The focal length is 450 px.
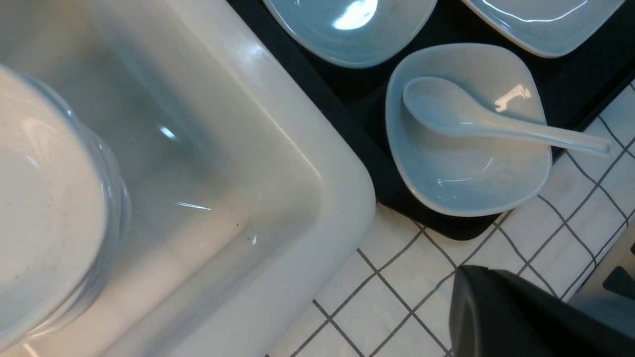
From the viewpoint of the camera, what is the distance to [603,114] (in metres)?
0.393

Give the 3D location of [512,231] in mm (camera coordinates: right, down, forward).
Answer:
(153, 38, 356)

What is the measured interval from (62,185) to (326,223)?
0.391 feet

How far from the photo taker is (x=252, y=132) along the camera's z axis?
0.687 feet

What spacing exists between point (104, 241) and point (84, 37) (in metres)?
0.178

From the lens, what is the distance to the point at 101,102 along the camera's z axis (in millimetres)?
305

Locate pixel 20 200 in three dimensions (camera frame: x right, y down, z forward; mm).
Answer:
(-137, 8, 206)

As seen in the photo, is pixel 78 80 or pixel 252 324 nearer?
pixel 252 324

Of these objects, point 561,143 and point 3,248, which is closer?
point 3,248

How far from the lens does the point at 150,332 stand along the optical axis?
0.945 ft

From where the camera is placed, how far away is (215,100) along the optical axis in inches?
8.61

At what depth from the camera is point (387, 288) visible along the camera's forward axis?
0.327m

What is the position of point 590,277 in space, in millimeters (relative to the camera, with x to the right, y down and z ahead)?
(223, 78, 371)

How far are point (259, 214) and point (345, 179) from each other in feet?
0.433

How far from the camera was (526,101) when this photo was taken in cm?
34.0

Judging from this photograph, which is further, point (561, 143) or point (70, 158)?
point (561, 143)

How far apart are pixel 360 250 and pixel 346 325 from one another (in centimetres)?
5.3

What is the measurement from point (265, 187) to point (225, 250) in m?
0.072

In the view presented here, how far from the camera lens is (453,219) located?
33.7cm

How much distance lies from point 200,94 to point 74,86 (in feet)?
0.417

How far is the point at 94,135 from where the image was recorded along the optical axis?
0.213 metres
